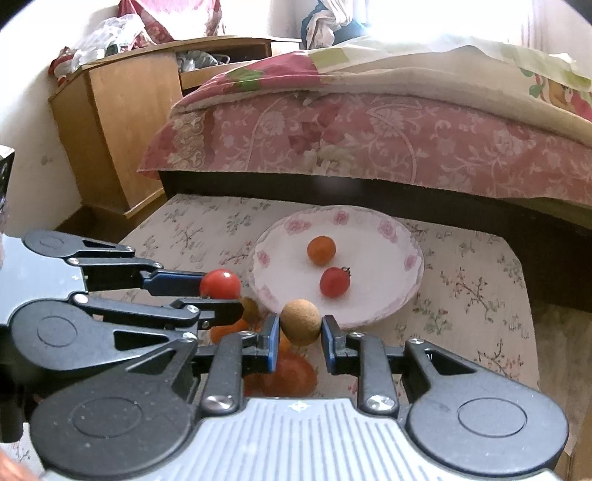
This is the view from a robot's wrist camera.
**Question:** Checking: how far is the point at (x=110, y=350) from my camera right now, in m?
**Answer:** Roughly 0.085 metres from the viewpoint.

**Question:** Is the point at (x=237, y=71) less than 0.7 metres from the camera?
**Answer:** yes

